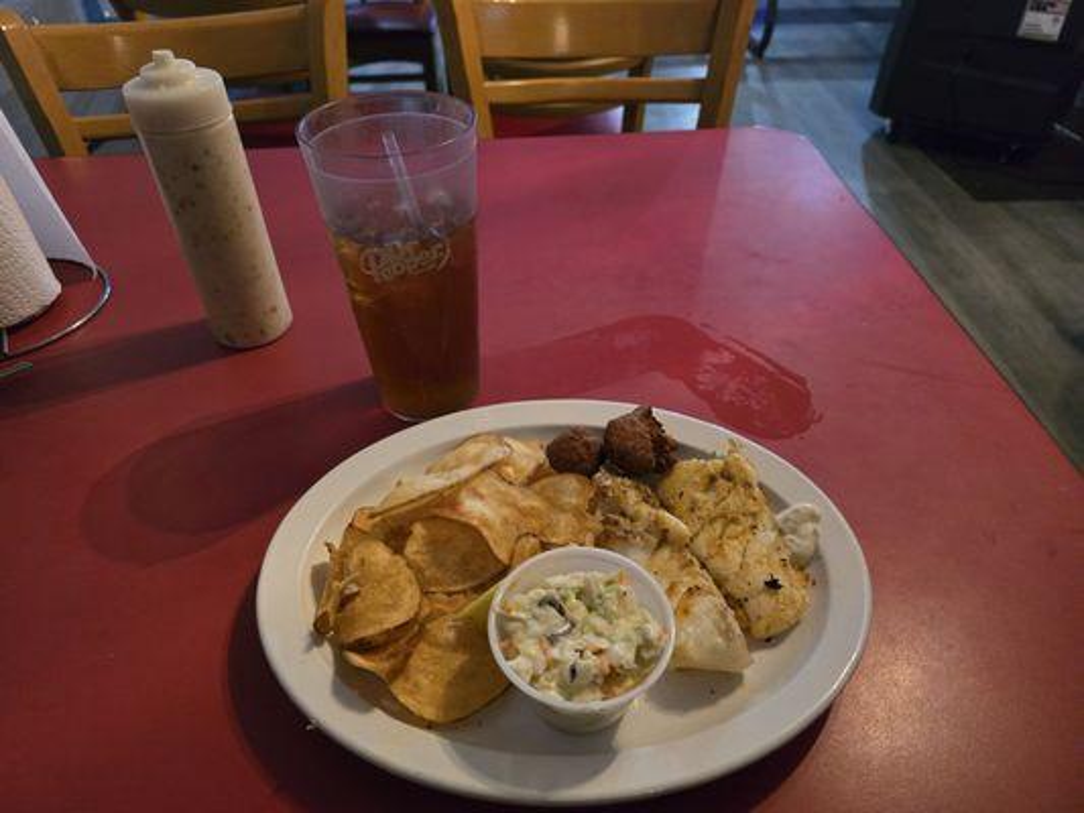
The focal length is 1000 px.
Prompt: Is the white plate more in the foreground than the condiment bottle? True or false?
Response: True

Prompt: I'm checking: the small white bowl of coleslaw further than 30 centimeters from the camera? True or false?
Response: True

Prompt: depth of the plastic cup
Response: 53.7 centimeters

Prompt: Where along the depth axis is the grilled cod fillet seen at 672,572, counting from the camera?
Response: 48.6 centimeters

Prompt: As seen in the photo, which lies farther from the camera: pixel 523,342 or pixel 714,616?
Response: Pixel 523,342

